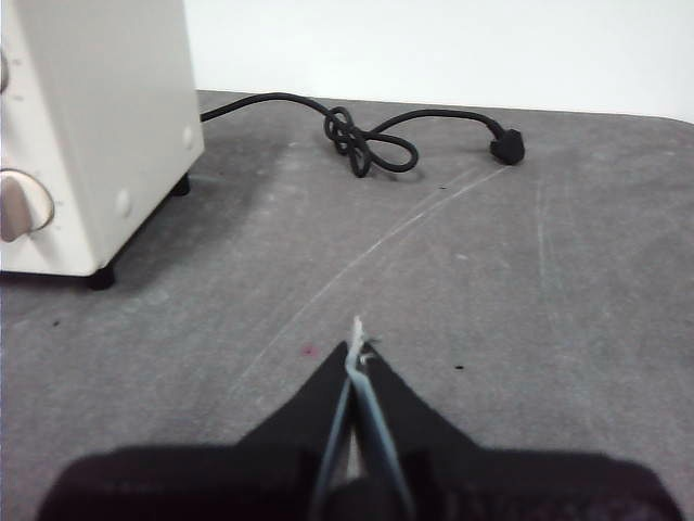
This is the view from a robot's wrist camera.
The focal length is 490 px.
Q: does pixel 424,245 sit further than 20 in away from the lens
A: No.
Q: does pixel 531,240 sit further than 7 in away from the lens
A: Yes.
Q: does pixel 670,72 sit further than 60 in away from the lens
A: No.
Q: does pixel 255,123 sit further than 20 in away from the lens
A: Yes.
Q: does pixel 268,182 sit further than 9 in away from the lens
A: Yes.
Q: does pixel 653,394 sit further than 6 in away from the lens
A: Yes.
